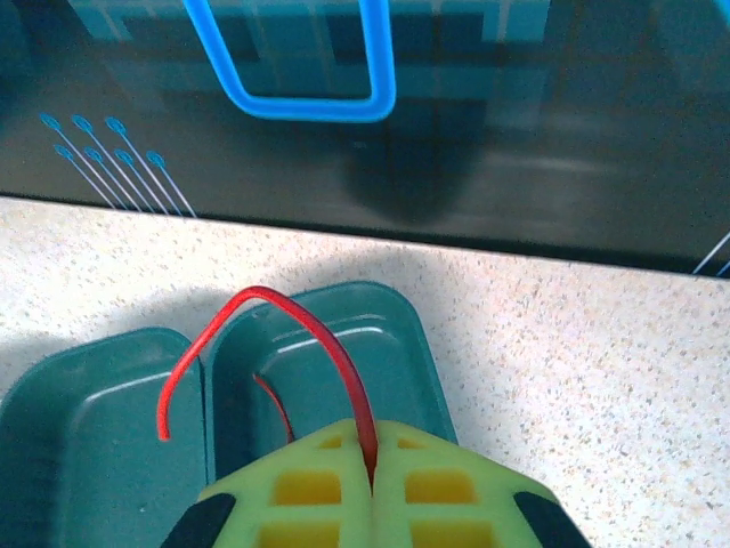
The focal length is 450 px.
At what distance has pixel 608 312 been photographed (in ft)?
1.245

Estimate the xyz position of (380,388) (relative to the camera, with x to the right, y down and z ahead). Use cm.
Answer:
(1.1, 9.1, 36.9)

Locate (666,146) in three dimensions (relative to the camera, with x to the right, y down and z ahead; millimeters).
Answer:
(199, -87, 293)

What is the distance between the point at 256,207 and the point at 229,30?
0.643 feet

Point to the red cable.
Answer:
[258,292]

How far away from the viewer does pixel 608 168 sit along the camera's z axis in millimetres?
319

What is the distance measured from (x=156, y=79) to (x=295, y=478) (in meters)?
0.360

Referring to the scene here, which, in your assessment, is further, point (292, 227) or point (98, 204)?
point (98, 204)

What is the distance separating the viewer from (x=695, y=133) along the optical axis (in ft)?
0.917

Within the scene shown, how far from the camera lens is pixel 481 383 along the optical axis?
0.366m

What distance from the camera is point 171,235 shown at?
1.604ft

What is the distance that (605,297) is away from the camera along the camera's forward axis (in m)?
0.386

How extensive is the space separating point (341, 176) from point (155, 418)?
10.42 inches

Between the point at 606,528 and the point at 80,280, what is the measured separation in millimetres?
531

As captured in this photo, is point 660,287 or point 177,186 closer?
point 660,287

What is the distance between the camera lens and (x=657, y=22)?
0.231m

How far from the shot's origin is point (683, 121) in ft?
0.900

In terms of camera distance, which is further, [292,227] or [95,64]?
[292,227]
